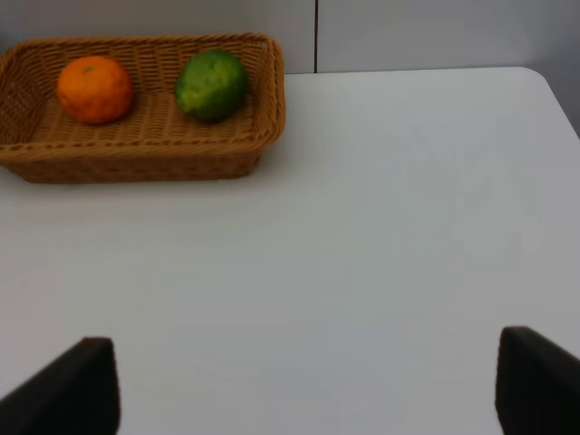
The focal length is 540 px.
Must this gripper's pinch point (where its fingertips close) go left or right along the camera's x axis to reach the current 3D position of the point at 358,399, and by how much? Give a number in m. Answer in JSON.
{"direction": "right", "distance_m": 0.045}

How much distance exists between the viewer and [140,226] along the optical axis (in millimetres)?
511

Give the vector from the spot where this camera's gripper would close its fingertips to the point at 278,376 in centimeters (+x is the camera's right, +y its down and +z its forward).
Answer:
(-1.2, 8.3, 28.2)

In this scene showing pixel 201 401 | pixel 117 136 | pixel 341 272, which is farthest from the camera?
pixel 117 136

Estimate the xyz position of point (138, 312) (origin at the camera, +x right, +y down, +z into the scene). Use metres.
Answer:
(-0.121, 0.074, 0.444)

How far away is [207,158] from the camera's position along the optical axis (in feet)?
1.68

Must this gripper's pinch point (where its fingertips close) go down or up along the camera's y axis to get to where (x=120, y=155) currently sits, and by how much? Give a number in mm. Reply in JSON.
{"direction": "up", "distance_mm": 88}

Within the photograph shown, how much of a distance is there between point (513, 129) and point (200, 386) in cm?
43.6

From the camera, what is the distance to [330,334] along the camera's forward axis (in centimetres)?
42.6

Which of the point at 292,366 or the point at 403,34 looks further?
the point at 403,34

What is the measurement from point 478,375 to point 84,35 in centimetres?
54.9

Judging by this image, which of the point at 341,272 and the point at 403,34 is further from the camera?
the point at 403,34

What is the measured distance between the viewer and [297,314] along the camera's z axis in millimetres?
439

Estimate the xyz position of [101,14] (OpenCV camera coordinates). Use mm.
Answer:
(-209, -233, 621)

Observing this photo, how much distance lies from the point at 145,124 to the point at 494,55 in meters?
0.43

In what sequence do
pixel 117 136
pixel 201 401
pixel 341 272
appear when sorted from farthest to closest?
pixel 117 136, pixel 341 272, pixel 201 401

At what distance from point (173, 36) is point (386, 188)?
0.970 feet

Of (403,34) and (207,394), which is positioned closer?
(207,394)

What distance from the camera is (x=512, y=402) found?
0.386ft

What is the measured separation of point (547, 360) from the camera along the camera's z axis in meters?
0.10

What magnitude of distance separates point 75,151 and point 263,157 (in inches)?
7.42

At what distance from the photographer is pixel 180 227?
50.9cm

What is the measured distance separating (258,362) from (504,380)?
12.01 inches

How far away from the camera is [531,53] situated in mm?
684

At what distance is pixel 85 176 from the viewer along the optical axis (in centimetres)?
53.4

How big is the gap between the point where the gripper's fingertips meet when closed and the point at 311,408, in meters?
0.28

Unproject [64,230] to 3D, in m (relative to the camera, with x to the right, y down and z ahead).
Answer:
(-0.206, 0.009, 0.508)
